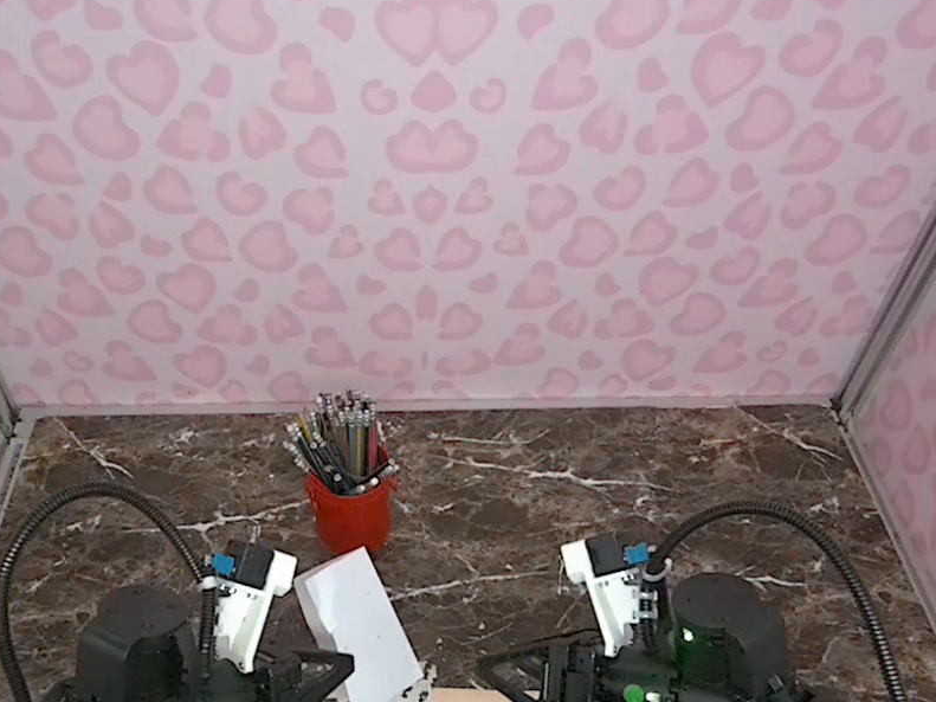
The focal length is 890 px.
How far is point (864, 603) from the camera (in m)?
0.553
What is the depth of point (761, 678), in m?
0.577
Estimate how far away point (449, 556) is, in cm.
107.1
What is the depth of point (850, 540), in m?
1.084
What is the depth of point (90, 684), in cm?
55.2
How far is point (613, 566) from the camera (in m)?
0.681
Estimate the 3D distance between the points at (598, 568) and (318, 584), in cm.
22.2
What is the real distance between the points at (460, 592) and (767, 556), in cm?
37.7
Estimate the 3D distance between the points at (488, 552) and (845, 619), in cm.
41.4
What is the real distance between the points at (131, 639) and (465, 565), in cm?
58.3
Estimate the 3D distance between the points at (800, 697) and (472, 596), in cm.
46.1
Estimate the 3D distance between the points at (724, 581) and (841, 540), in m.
0.575
